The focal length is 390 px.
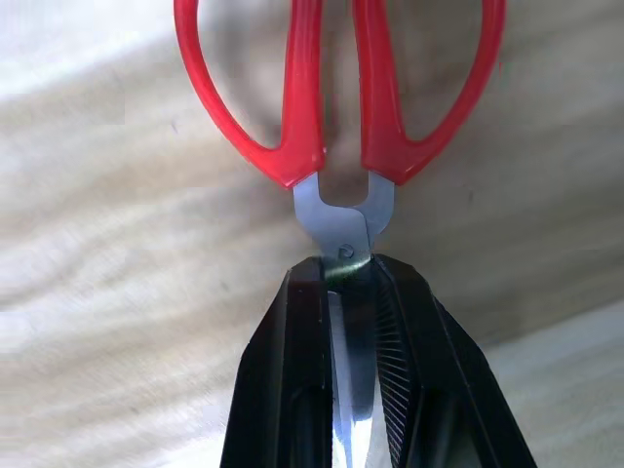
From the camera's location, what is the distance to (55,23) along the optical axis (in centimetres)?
10.1

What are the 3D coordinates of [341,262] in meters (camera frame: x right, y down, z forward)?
(0.008, 0.006, 0.093)

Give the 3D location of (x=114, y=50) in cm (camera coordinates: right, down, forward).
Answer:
(-5.2, -5.0, 10.2)

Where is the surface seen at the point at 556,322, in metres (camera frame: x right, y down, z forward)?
(0.075, 0.026, 0.115)

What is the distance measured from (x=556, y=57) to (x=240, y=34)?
84mm

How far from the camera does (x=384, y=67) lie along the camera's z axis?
0.283 feet

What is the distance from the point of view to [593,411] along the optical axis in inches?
4.51

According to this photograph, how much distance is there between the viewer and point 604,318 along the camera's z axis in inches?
4.54

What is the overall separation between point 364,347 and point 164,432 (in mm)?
74

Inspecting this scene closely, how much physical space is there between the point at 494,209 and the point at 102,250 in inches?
4.46

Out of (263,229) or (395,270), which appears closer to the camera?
(395,270)

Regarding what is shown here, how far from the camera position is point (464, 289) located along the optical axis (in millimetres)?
112

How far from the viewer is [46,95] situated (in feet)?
0.342

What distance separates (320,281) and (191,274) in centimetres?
4.9

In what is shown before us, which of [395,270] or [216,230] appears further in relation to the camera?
[216,230]

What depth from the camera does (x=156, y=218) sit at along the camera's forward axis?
110mm

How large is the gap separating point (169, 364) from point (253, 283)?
1.44 inches

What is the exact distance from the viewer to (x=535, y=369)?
0.380ft

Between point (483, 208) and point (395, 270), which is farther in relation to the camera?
point (483, 208)

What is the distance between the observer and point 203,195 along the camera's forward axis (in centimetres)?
10.9

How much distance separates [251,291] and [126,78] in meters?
0.068
